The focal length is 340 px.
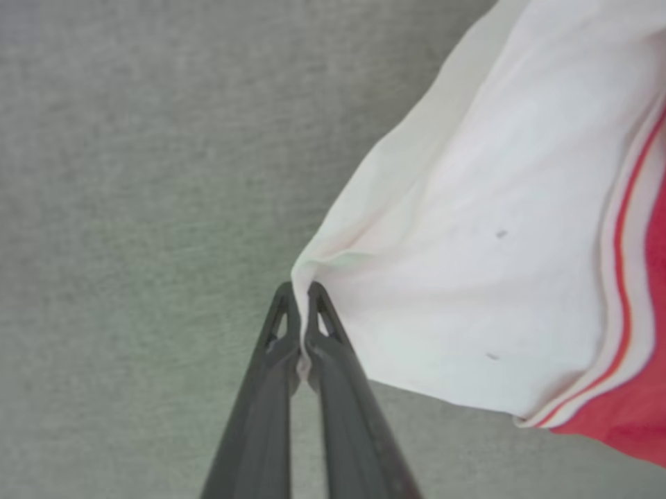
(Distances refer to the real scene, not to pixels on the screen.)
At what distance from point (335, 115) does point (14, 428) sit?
0.566ft

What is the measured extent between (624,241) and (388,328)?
7.9cm

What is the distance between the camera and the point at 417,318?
0.109 metres

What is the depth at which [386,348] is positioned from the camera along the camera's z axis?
113mm

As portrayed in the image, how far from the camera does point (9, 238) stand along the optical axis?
0.105 m

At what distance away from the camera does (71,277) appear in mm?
109

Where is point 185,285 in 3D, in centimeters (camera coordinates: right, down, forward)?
(-4.9, 1.2, 11.2)

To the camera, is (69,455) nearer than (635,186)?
No

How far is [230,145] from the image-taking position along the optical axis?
0.331ft

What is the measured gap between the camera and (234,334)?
0.118 meters

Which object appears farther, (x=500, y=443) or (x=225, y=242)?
(x=500, y=443)

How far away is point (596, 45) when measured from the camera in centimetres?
9.2

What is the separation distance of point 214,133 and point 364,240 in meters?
0.055

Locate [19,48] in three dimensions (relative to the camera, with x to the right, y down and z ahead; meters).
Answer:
(-0.095, -0.061, 0.091)

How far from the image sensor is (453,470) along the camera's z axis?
0.478 feet

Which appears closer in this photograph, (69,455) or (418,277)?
(418,277)

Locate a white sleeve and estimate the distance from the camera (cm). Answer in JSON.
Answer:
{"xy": [486, 243], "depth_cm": 10.6}
